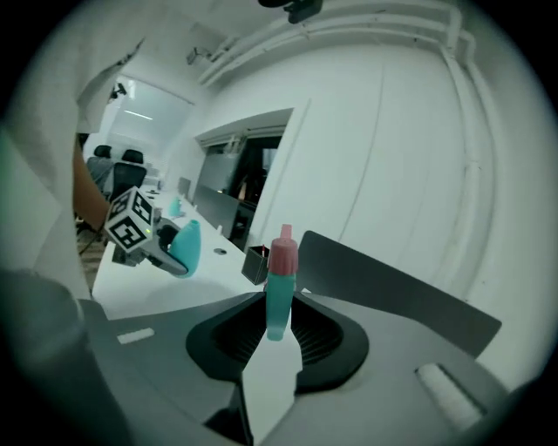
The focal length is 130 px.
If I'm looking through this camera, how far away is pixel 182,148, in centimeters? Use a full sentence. The camera is separated from pixel 182,148 by 182.6 cm.
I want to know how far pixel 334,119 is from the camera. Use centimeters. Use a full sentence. The depth of pixel 334,119 is 60.7 cm.
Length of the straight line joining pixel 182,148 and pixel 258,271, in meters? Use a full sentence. From pixel 182,148 to pixel 258,271 it is 2.624 m.
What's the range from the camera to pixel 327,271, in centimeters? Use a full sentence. Pixel 327,271 lies at roughly 37.8 cm from the camera.
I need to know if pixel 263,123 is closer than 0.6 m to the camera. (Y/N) N.
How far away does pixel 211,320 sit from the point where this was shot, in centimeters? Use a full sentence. The camera is separated from pixel 211,320 by 5.3 cm.
